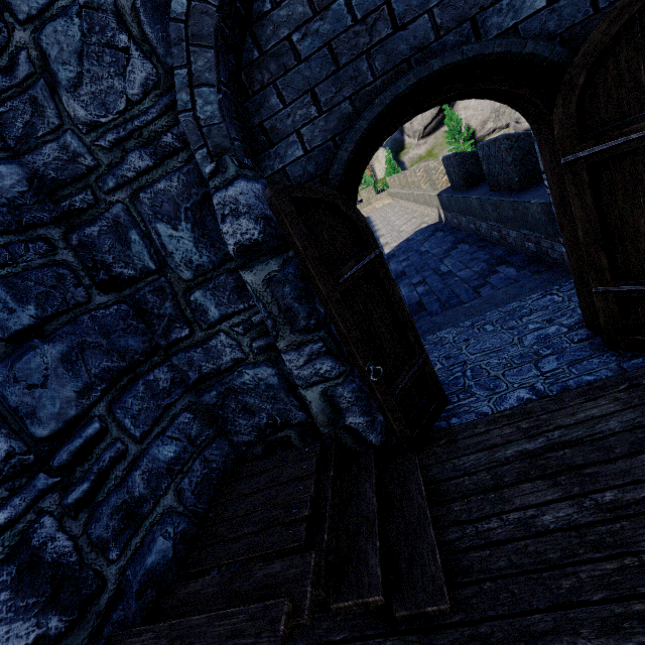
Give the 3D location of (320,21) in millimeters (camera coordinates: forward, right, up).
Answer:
(2357, -11, 2199)

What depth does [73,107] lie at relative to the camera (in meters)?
2.38

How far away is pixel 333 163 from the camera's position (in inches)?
103

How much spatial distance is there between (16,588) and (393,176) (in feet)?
82.5

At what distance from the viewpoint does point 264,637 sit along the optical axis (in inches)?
57.1

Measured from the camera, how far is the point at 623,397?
2557 mm

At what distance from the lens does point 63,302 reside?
242cm

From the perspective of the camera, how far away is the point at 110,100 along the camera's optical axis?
2338 millimetres

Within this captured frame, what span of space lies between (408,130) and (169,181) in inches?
2739

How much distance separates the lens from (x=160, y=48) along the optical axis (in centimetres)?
219

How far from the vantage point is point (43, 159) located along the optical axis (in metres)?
2.48

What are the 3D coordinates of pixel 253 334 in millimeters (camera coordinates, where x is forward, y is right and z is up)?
(2949, -631, -106)

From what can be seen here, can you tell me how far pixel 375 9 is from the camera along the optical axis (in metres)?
2.30

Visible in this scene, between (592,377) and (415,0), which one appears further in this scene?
(592,377)

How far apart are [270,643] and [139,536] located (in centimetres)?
133

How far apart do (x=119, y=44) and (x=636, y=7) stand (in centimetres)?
320

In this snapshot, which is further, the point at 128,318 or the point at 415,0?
the point at 128,318

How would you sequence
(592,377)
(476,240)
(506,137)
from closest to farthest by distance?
1. (592,377)
2. (506,137)
3. (476,240)

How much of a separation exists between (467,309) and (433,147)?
63.1 meters

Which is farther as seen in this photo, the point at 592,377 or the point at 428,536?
the point at 592,377

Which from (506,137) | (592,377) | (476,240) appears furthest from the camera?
(476,240)

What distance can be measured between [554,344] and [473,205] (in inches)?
199

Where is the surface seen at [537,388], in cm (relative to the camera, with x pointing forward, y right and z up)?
(306, 204, -63)
